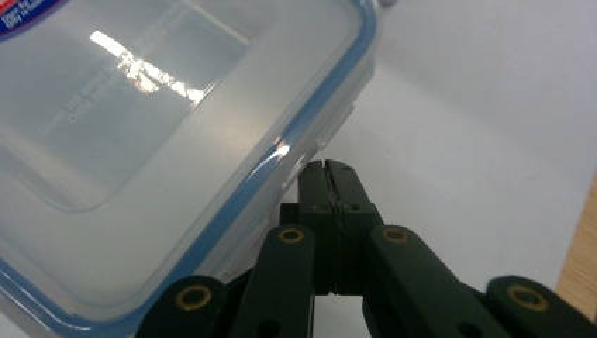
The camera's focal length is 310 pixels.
(1) Looking at this photo, what's the depth of pixel x=399, y=100, in mm? Leave out the unit.
Solution: 163
(2) Pixel x=320, y=264 or pixel x=538, y=161, farther from camera?
Solution: pixel x=538, y=161
(3) Report the depth value at pixel x=493, y=75. (in mm) Leave out the unit.
Solution: 171
(4) Depth of pixel x=554, y=220 from the viewer, in mm? Leave out the unit.
Solution: 155
(5) What distance is pixel x=517, y=117 from the camera at, in mm? Leave out the unit.
Solution: 166
